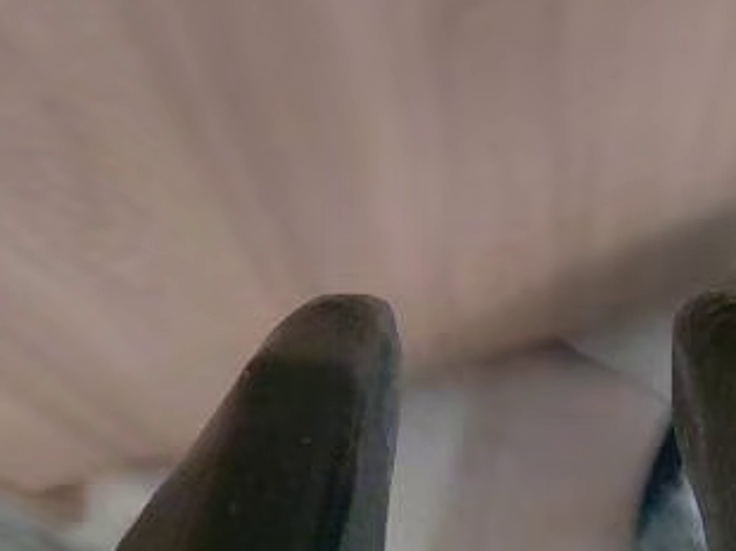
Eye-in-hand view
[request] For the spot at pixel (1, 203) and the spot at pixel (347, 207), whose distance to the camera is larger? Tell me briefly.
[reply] Looks like the spot at pixel (347, 207).
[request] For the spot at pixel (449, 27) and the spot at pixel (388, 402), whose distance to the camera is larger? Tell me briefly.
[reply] Looks like the spot at pixel (449, 27).
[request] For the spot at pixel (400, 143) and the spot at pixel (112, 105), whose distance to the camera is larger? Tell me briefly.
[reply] Looks like the spot at pixel (400, 143).
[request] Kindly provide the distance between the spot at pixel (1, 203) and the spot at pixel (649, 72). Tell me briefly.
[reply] approx 9 inches
